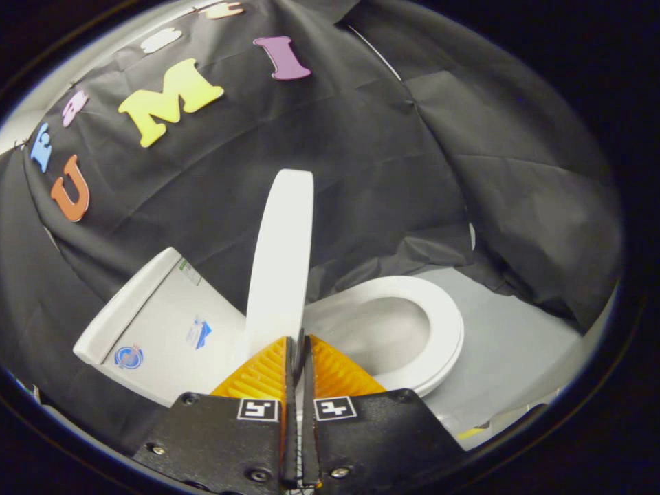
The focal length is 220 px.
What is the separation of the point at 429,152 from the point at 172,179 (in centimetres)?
102.4

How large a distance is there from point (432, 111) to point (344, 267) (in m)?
0.90

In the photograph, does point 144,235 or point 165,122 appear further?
point 144,235

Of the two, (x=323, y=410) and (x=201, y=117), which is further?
(x=201, y=117)

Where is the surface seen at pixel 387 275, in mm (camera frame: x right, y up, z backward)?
(285, -154, -1059)

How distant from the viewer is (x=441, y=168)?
2.559 feet

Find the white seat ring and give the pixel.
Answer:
[444, 324]

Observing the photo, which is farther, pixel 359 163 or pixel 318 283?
pixel 318 283

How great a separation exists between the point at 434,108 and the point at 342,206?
0.62 m

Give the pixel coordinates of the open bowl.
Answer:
[380,337]

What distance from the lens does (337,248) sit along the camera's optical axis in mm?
1044

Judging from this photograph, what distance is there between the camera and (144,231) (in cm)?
69.7

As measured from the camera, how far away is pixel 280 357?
0.11m

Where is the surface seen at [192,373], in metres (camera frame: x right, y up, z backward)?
(-0.233, -0.260, -0.271)

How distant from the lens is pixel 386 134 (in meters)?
0.75

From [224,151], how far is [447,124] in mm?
815

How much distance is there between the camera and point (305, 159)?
79.7 centimetres

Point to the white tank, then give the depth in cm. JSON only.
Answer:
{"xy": [160, 329], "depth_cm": 27.2}

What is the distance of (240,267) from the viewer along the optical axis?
961mm

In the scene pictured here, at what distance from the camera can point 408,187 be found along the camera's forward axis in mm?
885

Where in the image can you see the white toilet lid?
[281,261]
